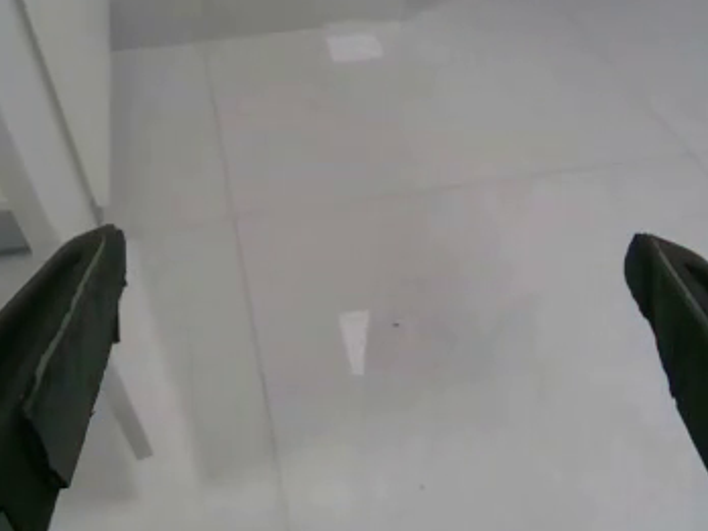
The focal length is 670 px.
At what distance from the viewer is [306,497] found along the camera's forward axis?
0.70 meters

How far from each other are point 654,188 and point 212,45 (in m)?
0.79

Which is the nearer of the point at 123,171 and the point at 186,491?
the point at 186,491

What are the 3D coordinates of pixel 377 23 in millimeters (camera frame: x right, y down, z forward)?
(44, -455, 1253)

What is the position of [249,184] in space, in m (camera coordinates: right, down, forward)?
(-0.156, -0.120, 0.986)

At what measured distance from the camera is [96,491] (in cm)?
70.2

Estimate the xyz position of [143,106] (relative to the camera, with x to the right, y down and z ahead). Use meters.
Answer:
(-0.349, -0.262, 1.091)

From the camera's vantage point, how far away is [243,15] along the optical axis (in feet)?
4.03

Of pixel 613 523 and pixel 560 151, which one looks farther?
pixel 560 151

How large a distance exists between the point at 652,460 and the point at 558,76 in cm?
68.5

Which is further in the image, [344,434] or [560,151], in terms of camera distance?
[560,151]

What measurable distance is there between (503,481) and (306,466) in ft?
0.70

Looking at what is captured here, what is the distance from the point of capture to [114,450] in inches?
28.76

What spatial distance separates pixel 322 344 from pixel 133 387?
0.758 ft

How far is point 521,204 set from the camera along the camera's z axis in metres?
0.97

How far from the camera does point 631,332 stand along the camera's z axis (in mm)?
830

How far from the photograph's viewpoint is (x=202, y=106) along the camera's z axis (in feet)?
3.59

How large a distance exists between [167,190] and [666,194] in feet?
2.40

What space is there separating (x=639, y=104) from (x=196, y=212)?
74.0 centimetres

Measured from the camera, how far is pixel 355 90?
44.29 inches

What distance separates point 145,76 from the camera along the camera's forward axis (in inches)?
44.92
